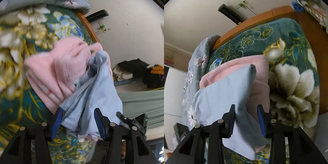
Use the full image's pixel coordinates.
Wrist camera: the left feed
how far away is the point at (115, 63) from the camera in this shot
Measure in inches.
62.8
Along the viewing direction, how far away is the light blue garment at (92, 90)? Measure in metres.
0.122
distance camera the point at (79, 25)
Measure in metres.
0.347
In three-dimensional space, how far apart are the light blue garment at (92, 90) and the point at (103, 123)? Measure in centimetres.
5.5
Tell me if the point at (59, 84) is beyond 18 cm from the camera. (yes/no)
No
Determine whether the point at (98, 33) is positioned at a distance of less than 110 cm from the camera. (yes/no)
No
